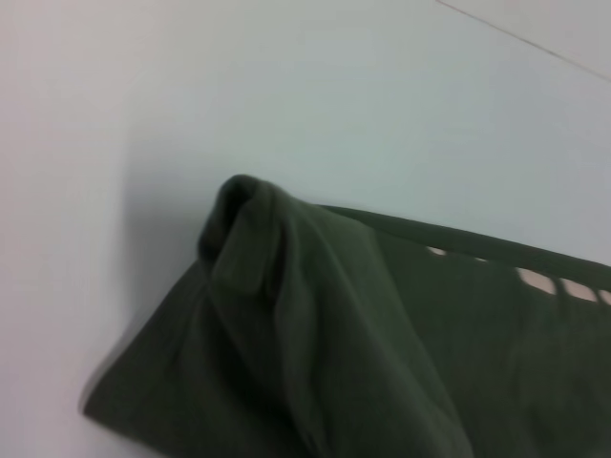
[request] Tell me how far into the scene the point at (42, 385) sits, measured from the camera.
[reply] 212mm.
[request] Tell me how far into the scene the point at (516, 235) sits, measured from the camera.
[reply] 393mm.
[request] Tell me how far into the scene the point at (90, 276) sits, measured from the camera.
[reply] 232mm.
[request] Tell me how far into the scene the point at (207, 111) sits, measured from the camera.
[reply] 286mm.
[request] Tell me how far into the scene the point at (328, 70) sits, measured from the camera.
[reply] 342mm.
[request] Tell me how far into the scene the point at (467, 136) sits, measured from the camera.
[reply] 396mm.
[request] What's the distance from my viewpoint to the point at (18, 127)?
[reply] 234mm.
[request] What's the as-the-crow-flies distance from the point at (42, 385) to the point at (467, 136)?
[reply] 302mm.
